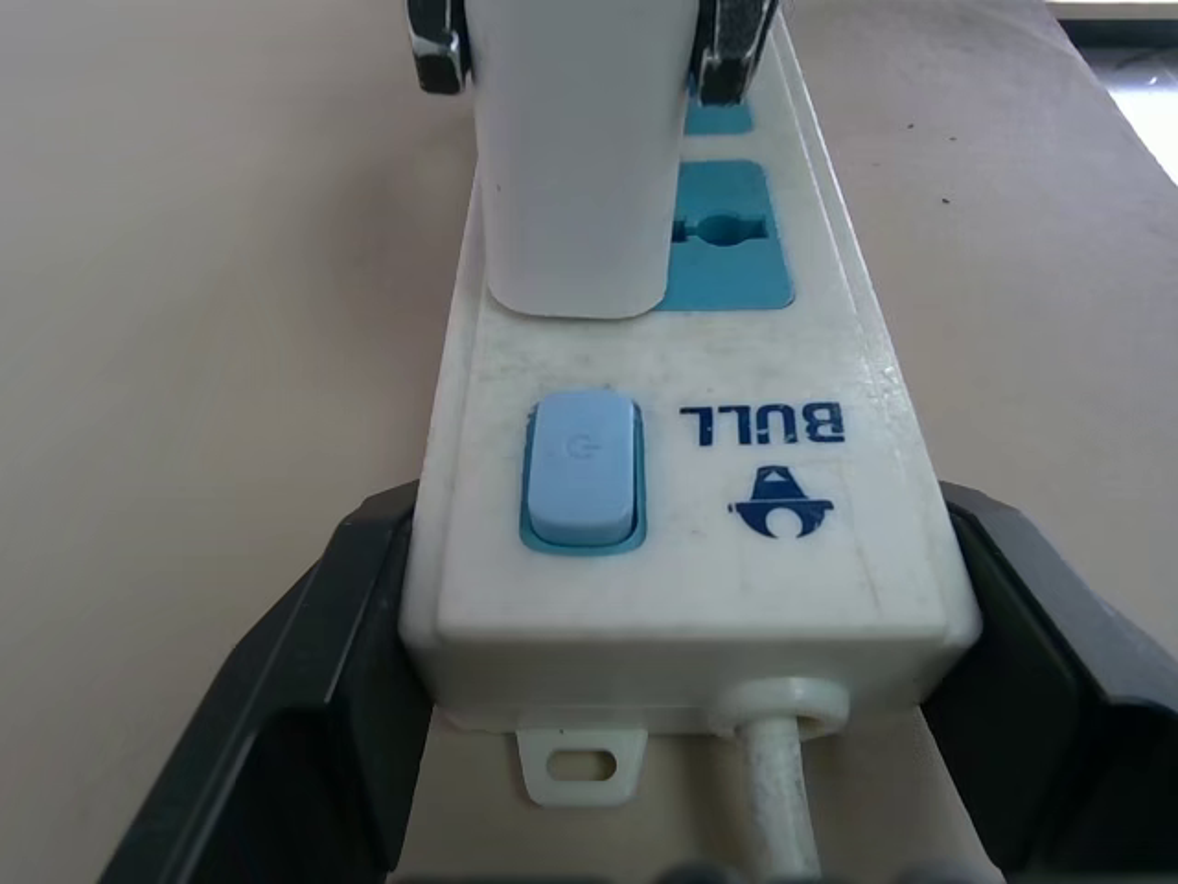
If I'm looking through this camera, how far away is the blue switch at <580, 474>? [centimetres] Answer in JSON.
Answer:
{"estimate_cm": 8}
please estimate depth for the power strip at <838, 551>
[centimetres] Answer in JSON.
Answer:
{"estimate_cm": 7}
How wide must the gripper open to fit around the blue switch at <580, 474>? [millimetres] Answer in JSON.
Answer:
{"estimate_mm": 13}
